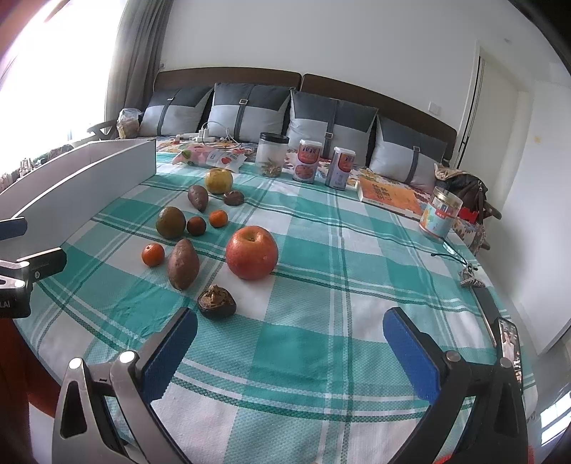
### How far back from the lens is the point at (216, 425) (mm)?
Estimated at 126 millimeters.

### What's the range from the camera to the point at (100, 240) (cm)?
That's 26.1 centimeters.

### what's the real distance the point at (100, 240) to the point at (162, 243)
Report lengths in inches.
roughly 4.8 inches

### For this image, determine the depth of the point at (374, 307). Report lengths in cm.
That's 27.0 centimeters.

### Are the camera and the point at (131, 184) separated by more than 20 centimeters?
yes

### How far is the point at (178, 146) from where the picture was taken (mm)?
It's about 1040 millimeters away.

